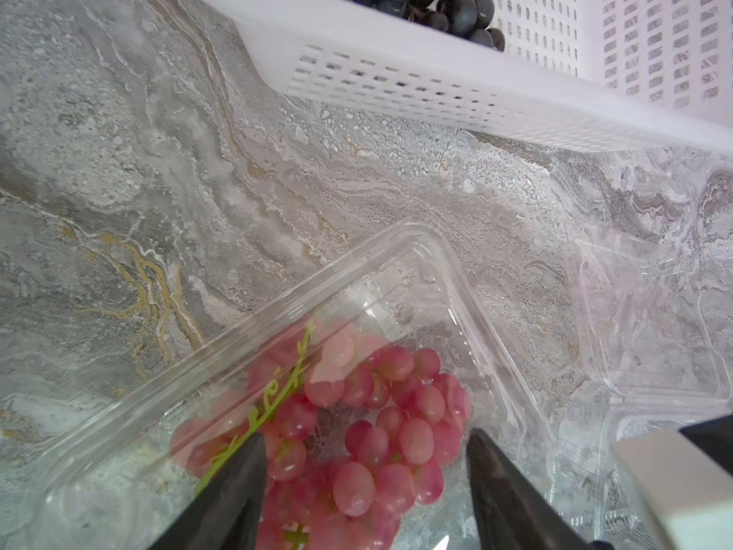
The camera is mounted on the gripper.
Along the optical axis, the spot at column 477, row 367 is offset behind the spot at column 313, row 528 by 0.102 m.
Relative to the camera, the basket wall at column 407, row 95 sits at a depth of 0.154 m.
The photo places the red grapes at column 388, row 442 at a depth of 0.148 m.
